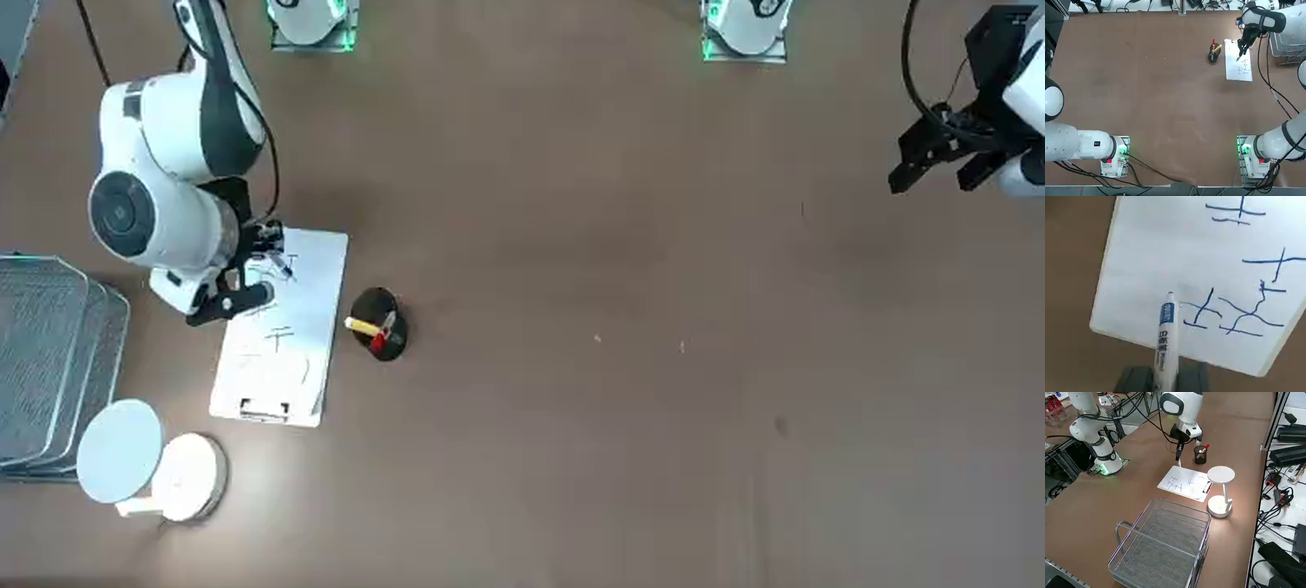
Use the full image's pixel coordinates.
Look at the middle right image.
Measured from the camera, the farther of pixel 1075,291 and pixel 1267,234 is pixel 1075,291.
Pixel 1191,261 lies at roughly 28.3 cm from the camera.
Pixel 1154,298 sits 30.5 cm from the camera.
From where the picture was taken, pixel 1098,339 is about 33.5 cm away.
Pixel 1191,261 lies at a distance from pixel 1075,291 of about 13.1 cm.
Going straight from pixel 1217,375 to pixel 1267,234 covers 18.2 cm.
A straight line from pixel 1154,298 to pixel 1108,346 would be 8.9 cm long.
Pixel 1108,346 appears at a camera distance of 33.9 cm.
